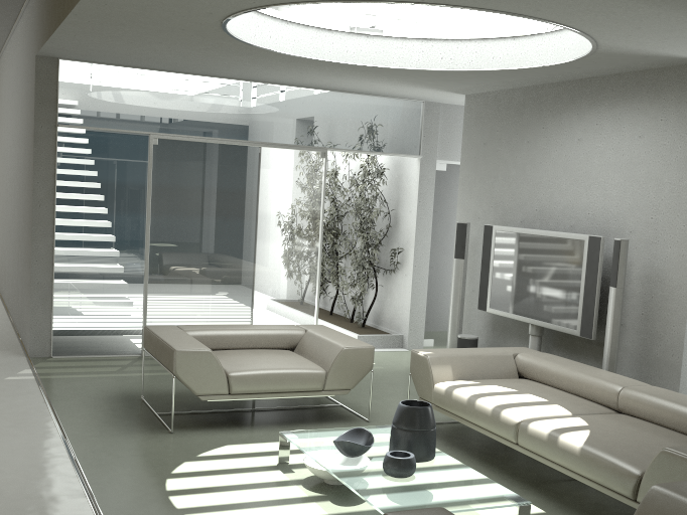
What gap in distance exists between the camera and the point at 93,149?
8.25 meters

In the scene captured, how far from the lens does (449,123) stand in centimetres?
974

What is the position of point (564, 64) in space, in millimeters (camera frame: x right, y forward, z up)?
(1618, 6560, 1409)

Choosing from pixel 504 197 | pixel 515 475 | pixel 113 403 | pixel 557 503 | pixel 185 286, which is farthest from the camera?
pixel 185 286

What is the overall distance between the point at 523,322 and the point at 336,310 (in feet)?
13.5

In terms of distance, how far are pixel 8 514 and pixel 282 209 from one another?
199 inches

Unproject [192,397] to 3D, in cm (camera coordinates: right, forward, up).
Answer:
(-118, 699, -110)

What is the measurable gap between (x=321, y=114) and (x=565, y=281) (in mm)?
3356

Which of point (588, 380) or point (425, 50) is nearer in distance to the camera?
point (588, 380)

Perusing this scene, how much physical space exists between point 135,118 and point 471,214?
3294 millimetres

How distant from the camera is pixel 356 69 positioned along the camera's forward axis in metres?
7.56

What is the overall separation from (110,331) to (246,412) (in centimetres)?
240

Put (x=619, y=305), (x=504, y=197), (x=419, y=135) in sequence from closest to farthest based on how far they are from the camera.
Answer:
(x=619, y=305) < (x=504, y=197) < (x=419, y=135)

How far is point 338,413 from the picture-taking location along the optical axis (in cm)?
674

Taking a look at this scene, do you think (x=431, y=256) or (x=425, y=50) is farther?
(x=431, y=256)

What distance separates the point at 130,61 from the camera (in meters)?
8.00

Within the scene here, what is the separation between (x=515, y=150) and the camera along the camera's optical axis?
8.00m

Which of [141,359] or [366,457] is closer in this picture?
[366,457]

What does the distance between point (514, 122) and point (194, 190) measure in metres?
3.06

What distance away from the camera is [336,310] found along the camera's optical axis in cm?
1155

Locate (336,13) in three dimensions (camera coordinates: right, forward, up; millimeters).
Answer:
(-47, 6638, 1789)

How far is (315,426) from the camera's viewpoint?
20.7ft

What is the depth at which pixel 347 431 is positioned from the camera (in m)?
5.13
